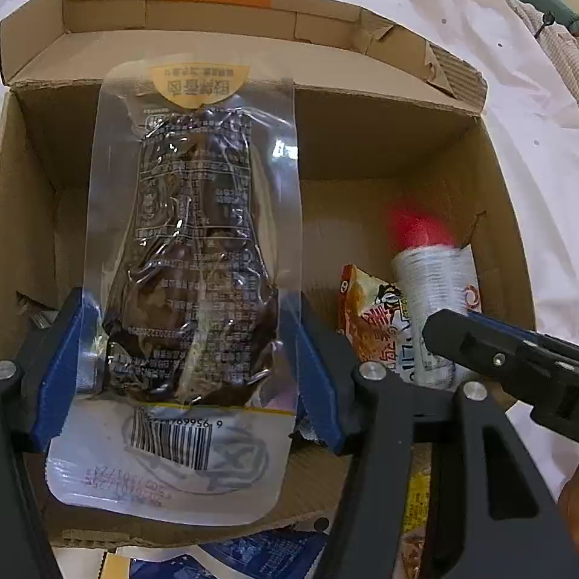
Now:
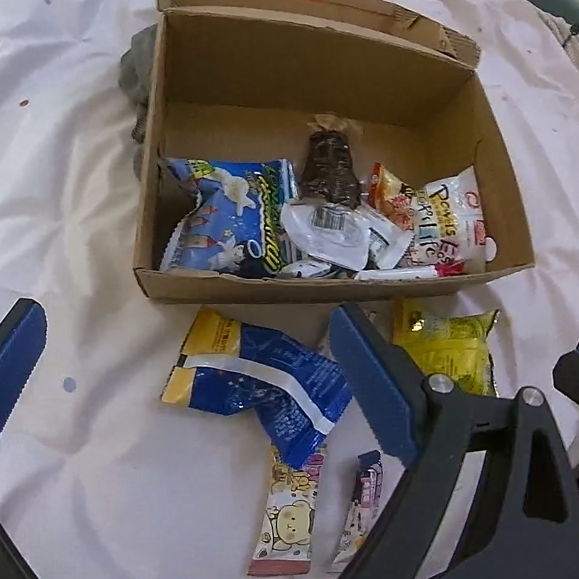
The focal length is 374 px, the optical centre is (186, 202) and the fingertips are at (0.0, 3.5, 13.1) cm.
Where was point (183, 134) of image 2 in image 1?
[79, 238]
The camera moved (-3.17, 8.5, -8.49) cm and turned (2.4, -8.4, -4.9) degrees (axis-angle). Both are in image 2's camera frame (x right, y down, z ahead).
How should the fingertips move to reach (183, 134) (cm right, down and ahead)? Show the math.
Match in image 1: (79, 238)
Lens distortion: small
With the camera's turn undone = (79, 238) rotated by (-2.4, 8.4, 4.9) degrees = (133, 246)
Disparity in y = 246 - 134 = 112 px
Pixels from centre = 246 - 202 = 44 px
Depth = (focal length · move down - pixels from centre · move ahead) / disparity = (374 · 8.5 - 44 · (-8.49)) / 112 = (3179 - (-373.56)) / 112 = 3552.56 / 112 = 31.7 cm
Right of the camera = (x - centre x) · depth / focal length = (183 - 186) · 31.7 / 374 = -0.3 cm
Down from the camera = (y - centre y) · depth / focal length = (134 - 202) · 31.7 / 374 = -5.8 cm
From the fingertips = (right, down, depth) - fingertips = (-0.3, -5.8, 31.7) - (0.0, 3.5, 13.1) = (-0.3, -9.3, 18.6) cm
Between the fingers? no
